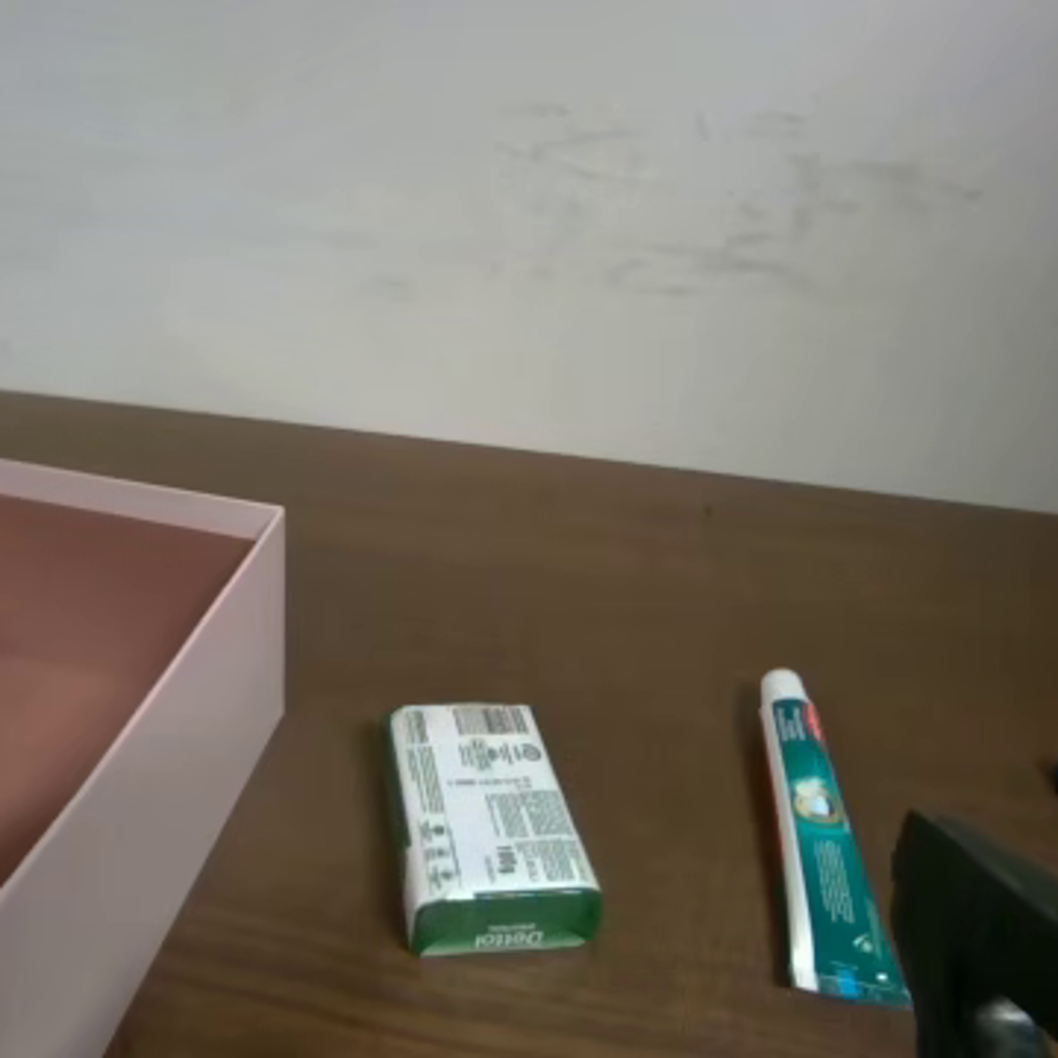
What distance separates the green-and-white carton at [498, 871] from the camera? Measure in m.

It's 0.281 metres away.

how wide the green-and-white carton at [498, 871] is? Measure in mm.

roughly 53 millimetres

